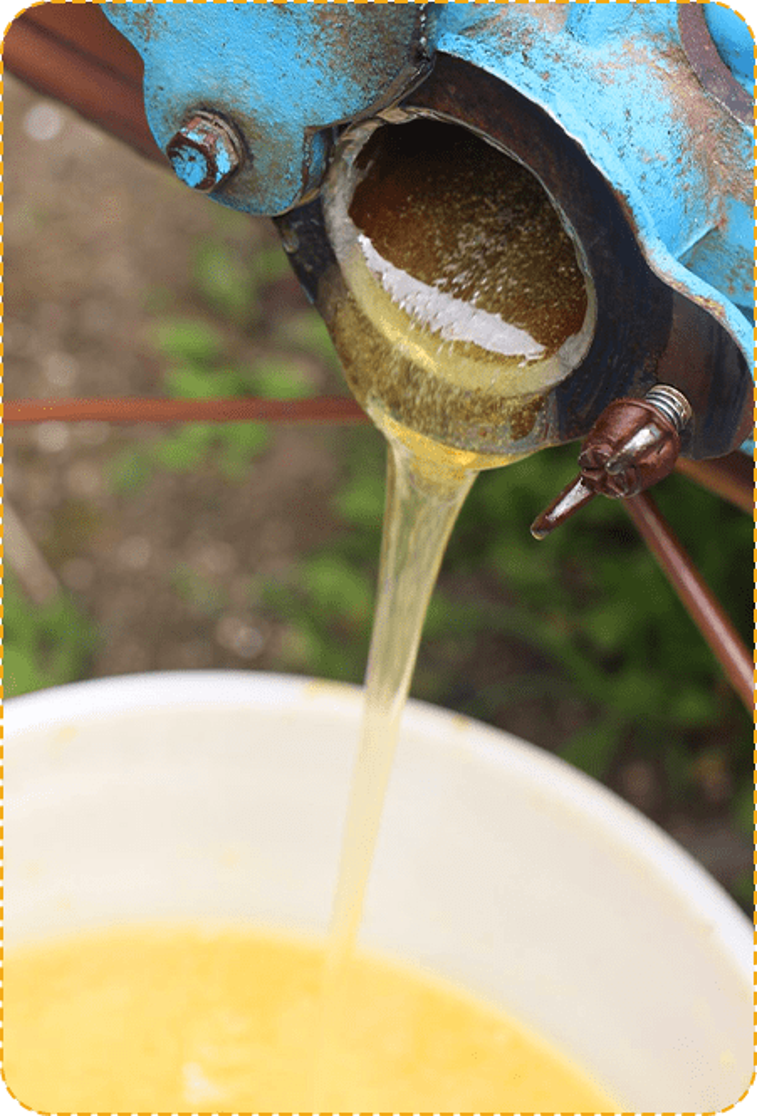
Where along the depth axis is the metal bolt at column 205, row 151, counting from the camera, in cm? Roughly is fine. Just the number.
44

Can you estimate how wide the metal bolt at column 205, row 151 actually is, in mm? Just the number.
18

